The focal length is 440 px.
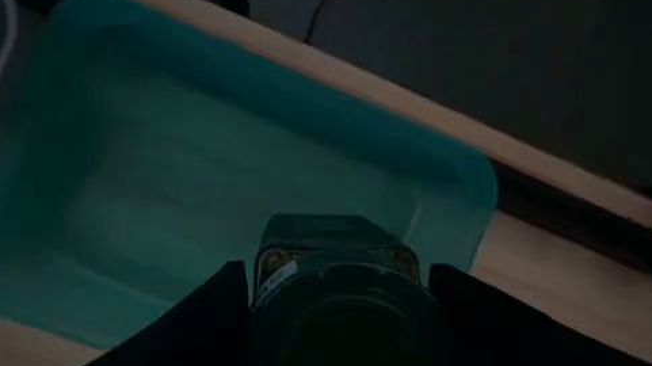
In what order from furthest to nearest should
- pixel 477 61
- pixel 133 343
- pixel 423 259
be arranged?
pixel 477 61, pixel 423 259, pixel 133 343

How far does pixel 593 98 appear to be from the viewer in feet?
4.02

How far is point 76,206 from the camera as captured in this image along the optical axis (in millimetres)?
219

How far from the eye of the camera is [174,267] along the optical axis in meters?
0.22

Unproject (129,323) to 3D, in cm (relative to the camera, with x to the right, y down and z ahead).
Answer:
(-10.2, 7.2, 21.9)

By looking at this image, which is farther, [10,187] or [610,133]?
[610,133]

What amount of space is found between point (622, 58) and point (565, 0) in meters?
0.22

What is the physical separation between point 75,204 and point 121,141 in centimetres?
3.9

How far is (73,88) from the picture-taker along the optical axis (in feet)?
0.68

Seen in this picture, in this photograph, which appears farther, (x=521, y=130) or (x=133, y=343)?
(x=521, y=130)

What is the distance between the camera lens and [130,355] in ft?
0.20

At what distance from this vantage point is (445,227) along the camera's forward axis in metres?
0.24

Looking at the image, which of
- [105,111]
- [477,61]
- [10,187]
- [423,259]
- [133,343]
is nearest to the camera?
[133,343]

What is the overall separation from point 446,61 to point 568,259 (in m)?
0.99

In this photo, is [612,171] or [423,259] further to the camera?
[612,171]

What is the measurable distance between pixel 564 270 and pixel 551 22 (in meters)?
1.17

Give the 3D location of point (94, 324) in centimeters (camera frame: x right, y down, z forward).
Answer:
(-11.9, 7.3, 21.7)

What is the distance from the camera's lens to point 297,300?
0.08 meters

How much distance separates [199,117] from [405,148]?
10.9 centimetres

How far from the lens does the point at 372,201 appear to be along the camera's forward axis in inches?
9.45

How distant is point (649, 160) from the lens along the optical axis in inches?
48.79

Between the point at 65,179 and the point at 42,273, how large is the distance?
50mm

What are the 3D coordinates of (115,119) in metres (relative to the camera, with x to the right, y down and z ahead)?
(-0.108, -0.032, 0.224)
